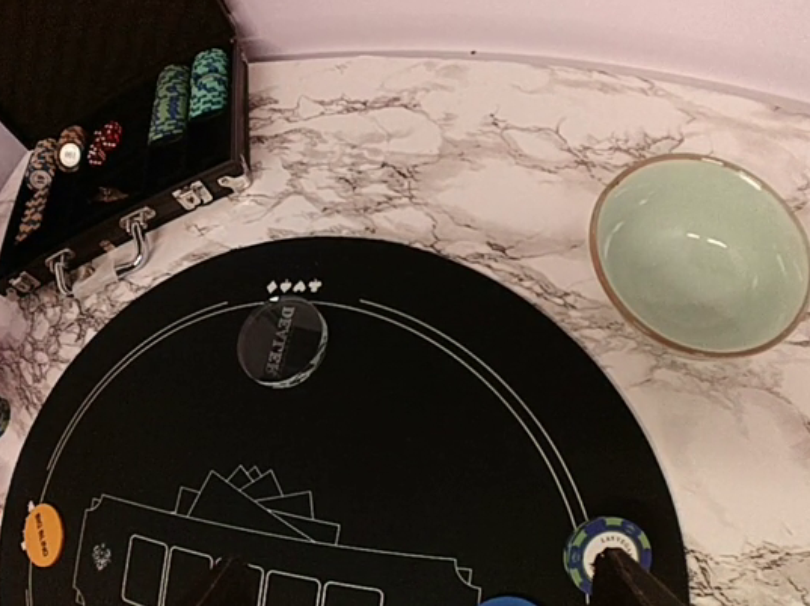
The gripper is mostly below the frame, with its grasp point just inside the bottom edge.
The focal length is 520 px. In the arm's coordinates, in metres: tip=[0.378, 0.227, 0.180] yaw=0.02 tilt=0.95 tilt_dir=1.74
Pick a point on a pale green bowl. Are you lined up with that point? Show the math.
Pale green bowl: at (703, 257)
Where the gripper would land if lowered straight down: (489, 574)
Offset right in the picture ≈ 0.136 m
Offset up in the picture ≈ 0.153 m
Picture right, in the arm's axes = (cos(yaw), sin(yaw)) = (cos(0.02), sin(0.02)) = (1.000, 0.020)
Picture up, in the arm's axes = (-sin(yaw), cos(yaw)) = (-0.020, 1.000)
Move = offset right * picture right + offset up * picture up = 0.136 * (1.000, 0.020) + 0.153 * (-0.020, 1.000) = (0.133, 0.156) m
New position = tip + move = (0.378, 0.227) + (0.133, 0.156) = (0.511, 0.383) m
Distance to move = sqrt(0.133^2 + 0.156^2) = 0.205 m
Lined up (within 0.02 m)? 0.205 >= 0.02, so no
